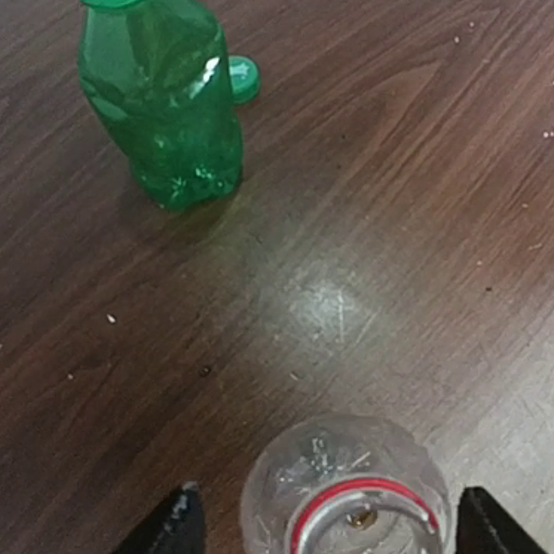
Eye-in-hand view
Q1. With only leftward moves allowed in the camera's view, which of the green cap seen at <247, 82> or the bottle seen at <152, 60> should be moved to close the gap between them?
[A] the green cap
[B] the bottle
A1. A

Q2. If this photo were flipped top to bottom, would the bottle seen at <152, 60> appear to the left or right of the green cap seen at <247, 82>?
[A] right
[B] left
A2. B

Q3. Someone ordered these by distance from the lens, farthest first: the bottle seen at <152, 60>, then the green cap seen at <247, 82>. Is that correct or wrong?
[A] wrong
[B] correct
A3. A

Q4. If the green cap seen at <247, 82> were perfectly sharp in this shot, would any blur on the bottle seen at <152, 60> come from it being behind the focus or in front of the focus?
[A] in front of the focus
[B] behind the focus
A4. A

